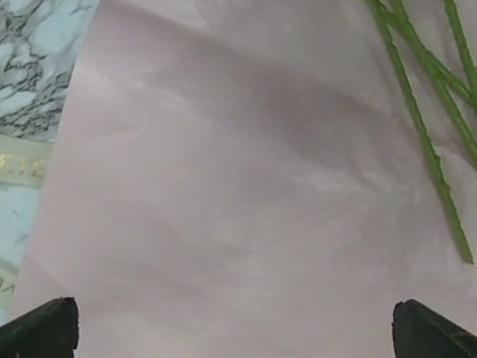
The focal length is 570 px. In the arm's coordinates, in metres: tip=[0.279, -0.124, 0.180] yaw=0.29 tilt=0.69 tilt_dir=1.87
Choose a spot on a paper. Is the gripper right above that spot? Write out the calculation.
Paper: at (239, 225)
Where the gripper would land: (249, 219)
Offset right in the picture: about -0.006 m
Offset up in the picture: about -0.003 m
Picture right, in the arm's axes = (cos(yaw), sin(yaw)) = (cos(0.29), sin(0.29)) = (0.958, 0.286)
Picture up, in the arm's axes = (-sin(yaw), cos(yaw)) = (-0.286, 0.958)
Move = offset right * picture right + offset up * picture up = -0.006 * (0.958, 0.286) + (-0.003) * (-0.286, 0.958) = (-0.005, -0.005) m
Target = tip + move = (0.279, -0.124) + (-0.005, -0.005) = (0.274, -0.129) m
Length of the move = sqrt((-0.005)^2 + (-0.005)^2) = 0.007 m
Lined up (within 0.02 m)? 0.007 < 0.02, so yes
